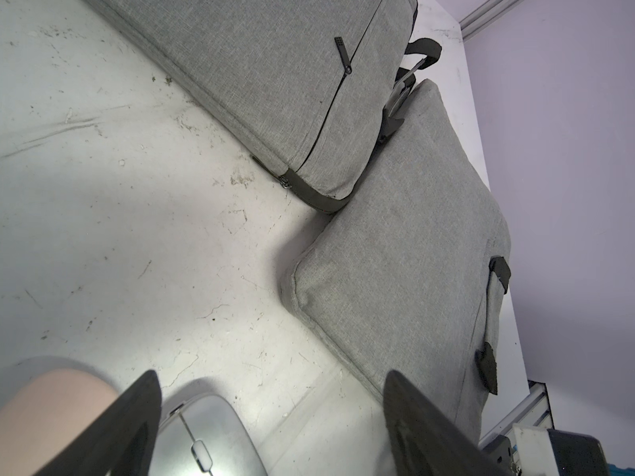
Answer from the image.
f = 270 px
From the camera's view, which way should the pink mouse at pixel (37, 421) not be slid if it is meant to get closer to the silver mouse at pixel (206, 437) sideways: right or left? left
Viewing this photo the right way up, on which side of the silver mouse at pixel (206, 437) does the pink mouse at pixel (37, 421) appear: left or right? left
